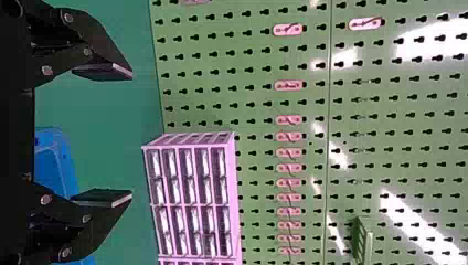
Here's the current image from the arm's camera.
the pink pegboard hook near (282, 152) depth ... 72.6 centimeters
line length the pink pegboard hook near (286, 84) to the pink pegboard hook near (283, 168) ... 25.4 centimeters
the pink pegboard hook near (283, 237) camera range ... 79.0 centimeters
